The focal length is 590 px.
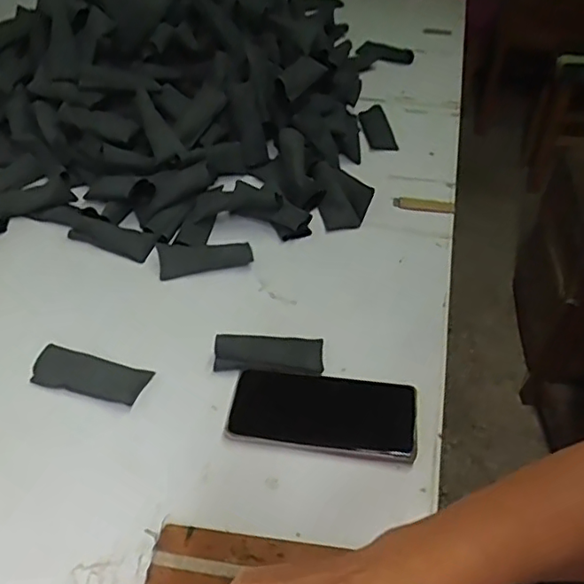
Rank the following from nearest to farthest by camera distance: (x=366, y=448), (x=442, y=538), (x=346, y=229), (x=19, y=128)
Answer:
1. (x=442, y=538)
2. (x=366, y=448)
3. (x=346, y=229)
4. (x=19, y=128)

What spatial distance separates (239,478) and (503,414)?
42.68 inches

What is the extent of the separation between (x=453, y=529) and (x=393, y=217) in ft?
1.62

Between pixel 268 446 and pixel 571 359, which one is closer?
pixel 268 446

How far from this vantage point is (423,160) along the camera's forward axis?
0.83m

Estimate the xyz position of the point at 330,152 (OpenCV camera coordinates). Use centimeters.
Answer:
(5.0, -18.4, 78.4)

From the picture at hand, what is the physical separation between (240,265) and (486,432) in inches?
37.02

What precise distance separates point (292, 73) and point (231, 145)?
0.516 feet

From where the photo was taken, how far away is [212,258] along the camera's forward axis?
0.66m

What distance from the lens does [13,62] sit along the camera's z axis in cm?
88.6

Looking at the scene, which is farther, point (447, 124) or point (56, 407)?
point (447, 124)

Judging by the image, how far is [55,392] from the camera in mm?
535

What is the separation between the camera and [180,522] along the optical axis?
0.45 meters

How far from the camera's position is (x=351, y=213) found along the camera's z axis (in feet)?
2.36

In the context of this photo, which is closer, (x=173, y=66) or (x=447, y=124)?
(x=173, y=66)

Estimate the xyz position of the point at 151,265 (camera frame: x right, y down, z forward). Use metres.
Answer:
(-0.156, -0.030, 0.659)

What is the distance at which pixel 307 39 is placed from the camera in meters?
0.86

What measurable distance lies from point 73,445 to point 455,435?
104.2cm

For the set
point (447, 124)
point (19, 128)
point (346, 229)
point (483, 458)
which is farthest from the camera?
point (483, 458)

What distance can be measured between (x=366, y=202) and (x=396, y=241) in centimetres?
6.2

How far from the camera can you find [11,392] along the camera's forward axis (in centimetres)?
54.9

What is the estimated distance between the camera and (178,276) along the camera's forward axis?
0.65 m

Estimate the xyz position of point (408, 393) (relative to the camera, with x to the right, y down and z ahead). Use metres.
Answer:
(0.104, 0.090, 0.526)
